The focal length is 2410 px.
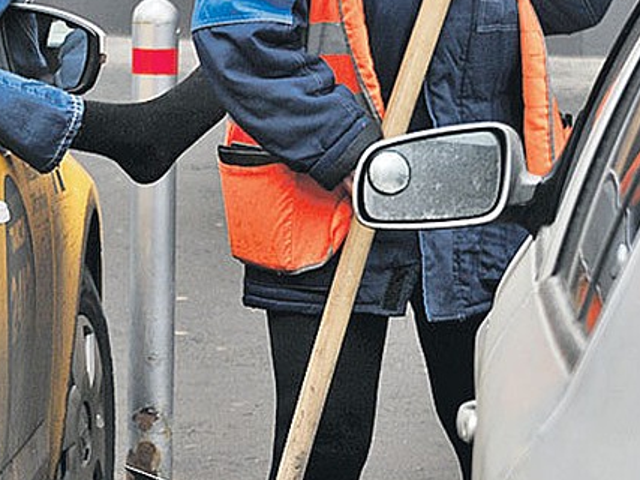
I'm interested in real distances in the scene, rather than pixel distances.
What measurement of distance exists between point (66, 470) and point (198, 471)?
147 centimetres

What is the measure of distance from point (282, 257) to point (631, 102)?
1.52m

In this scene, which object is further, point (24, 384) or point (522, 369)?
point (24, 384)

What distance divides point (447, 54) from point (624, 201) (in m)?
1.93

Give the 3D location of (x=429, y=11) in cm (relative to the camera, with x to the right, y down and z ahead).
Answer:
(19, -39, 418)

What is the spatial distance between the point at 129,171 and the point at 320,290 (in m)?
1.13

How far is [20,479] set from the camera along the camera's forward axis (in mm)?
4429

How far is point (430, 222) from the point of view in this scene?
10.5 feet

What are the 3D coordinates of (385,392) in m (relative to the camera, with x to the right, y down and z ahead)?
(0.21, 0.48, 7.58)

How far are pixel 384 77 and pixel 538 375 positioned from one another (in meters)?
2.09

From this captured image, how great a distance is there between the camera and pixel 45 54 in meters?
5.15

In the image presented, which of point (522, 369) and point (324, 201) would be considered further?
point (324, 201)

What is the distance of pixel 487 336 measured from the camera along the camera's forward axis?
10.5 ft

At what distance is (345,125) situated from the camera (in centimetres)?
423

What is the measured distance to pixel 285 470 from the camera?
14.3 feet

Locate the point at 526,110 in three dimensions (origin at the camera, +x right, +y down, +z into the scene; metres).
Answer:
(0.38, -0.24, 4.44)

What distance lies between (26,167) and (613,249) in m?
2.39

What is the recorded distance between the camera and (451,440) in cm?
460

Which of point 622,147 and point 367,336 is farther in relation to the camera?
point 367,336

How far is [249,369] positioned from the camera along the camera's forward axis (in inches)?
304

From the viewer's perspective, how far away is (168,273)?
610 centimetres
